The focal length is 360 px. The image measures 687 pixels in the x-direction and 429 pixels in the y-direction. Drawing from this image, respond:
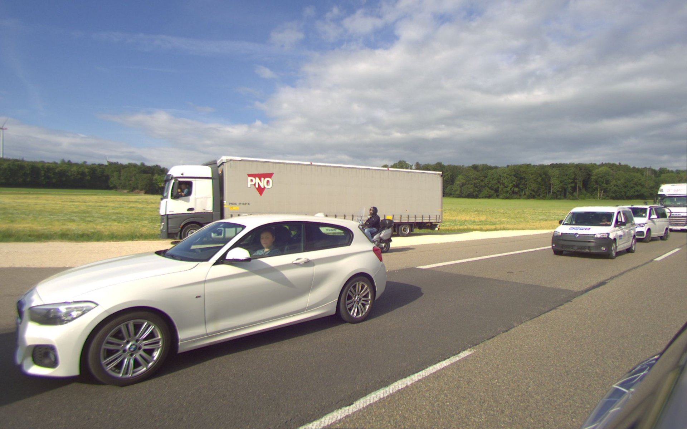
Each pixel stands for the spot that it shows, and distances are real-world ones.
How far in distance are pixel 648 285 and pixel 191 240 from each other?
8.73m

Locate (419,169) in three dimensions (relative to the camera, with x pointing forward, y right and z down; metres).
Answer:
(22.23, 5.07, -2.46)

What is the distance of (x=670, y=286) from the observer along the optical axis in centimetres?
723

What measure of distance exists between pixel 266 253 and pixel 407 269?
5.67m

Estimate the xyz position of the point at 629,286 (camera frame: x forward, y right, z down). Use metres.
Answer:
(7.17, 5.86, 1.48)

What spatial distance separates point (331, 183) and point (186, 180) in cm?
732

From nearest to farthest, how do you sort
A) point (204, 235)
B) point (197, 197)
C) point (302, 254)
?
point (302, 254) < point (204, 235) < point (197, 197)

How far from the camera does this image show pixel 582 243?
38.6 feet

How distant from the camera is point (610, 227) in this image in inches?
464

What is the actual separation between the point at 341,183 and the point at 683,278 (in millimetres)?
14360

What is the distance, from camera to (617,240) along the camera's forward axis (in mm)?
11765

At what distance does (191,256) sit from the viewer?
3.79m

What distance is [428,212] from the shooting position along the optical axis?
22447 mm

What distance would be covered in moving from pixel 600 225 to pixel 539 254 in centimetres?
209

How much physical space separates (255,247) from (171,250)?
4.58 ft

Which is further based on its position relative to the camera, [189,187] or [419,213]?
[419,213]

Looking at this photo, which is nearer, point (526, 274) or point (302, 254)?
point (302, 254)

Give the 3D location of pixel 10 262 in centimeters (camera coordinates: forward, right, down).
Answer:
(1022, -946, 146)

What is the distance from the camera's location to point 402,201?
70.9ft

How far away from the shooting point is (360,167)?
20357 mm

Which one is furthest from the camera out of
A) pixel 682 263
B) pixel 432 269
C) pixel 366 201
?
pixel 366 201

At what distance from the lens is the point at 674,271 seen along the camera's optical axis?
29.5 ft
